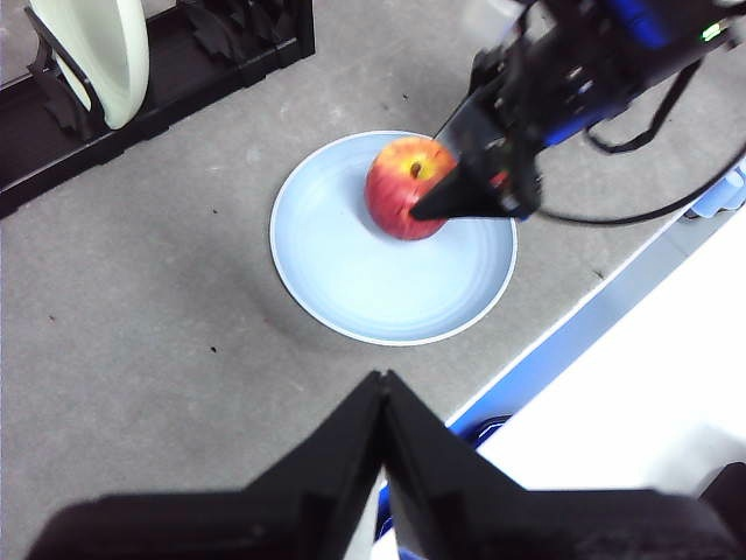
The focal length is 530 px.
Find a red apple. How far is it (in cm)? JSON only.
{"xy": [402, 193], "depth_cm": 40.1}
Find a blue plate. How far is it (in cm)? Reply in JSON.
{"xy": [351, 281], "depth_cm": 42.4}
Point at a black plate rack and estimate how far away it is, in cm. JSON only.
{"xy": [176, 60], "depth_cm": 50.9}
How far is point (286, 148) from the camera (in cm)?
48.1
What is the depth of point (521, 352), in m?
0.41
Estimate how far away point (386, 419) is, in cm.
11.0
